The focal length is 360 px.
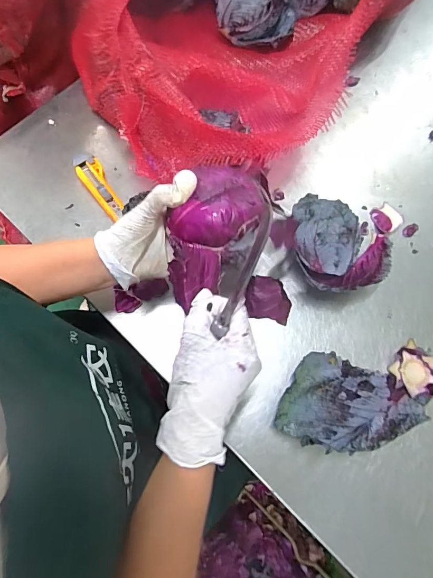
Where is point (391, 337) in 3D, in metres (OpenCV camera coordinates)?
(0.214, 0.054, 0.496)

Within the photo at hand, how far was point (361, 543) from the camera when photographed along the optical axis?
1.421 ft

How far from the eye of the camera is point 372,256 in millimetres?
507

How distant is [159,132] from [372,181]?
0.331m

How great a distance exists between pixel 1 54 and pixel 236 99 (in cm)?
36.0

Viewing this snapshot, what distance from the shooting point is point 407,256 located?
20.81 inches

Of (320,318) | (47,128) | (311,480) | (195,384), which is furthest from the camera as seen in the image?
(47,128)

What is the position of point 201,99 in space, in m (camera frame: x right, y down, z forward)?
(-0.026, -0.309, 0.550)

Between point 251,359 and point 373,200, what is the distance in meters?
0.359

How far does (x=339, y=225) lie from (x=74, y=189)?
39.4 centimetres

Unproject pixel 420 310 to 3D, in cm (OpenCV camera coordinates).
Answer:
(25.9, 2.0, 51.2)

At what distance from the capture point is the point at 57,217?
51.4 cm

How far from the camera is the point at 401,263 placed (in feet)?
1.718

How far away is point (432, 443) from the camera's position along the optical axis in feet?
1.531

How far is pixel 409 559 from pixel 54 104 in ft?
2.520

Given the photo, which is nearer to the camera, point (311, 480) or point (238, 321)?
point (238, 321)

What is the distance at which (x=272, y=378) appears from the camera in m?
0.474

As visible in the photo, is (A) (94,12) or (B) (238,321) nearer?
(B) (238,321)

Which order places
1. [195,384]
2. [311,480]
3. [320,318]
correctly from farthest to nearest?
1. [320,318]
2. [311,480]
3. [195,384]

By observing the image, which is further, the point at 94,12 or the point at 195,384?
the point at 94,12

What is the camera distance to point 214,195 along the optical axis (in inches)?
13.32

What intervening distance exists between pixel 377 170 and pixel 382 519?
45.2cm

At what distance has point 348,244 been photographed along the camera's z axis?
1.683 feet
